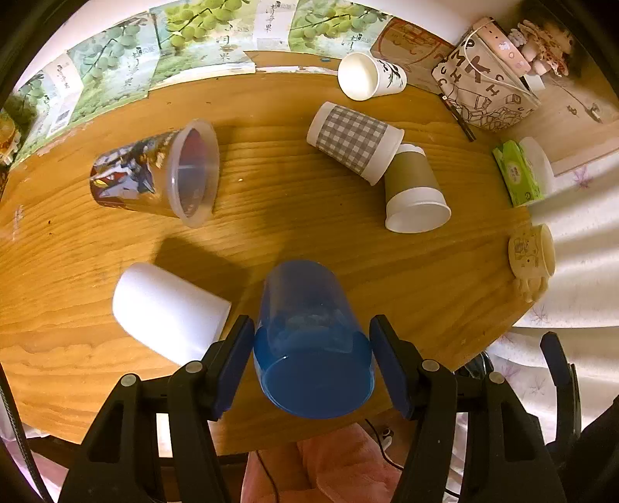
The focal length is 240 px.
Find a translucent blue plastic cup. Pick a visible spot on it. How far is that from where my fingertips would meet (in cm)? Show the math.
Where the fingertips would meet: pixel (310, 321), depth ≈ 13.1 cm
Translucent blue plastic cup: pixel (312, 344), depth ≈ 9.3 cm
Forward = object depth - fingertip depth = 9.3 - 13.1 = -3.8 cm
Right of the fingertips ≈ 0.1 cm
Down from the fingertips ≈ 0.0 cm
Straight-line distance = sqrt(forward^2 + right^2 + down^2) = sqrt((-3.8)^2 + 0.1^2 + 0.0^2) = 3.8 cm
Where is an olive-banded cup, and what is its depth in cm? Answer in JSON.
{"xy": [414, 190], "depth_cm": 19.9}
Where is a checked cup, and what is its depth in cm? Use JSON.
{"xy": [352, 141], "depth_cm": 20.0}
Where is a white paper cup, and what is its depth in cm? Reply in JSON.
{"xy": [370, 76], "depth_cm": 22.7}
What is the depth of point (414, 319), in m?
0.248
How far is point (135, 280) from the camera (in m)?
0.137
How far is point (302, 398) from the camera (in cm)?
9.5
